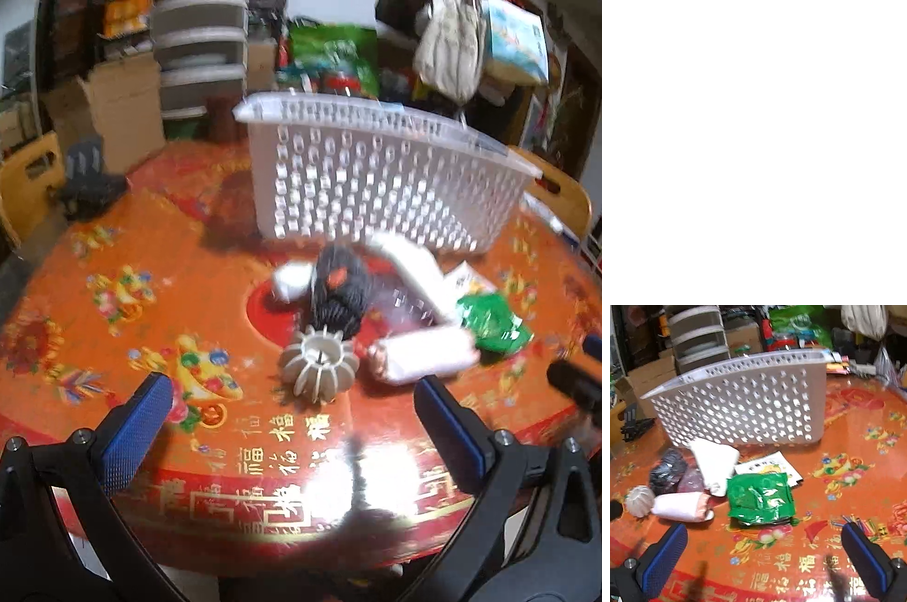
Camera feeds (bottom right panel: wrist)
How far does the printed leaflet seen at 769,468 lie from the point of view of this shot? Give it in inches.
8.9 in
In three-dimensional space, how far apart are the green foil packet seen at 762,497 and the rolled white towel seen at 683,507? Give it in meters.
0.084 m
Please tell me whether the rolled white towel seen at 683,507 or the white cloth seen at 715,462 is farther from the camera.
the white cloth
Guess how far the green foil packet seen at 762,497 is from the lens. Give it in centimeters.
18.5 cm
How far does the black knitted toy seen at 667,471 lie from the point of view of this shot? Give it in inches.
8.6 in
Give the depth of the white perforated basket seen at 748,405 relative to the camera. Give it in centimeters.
22.0 cm
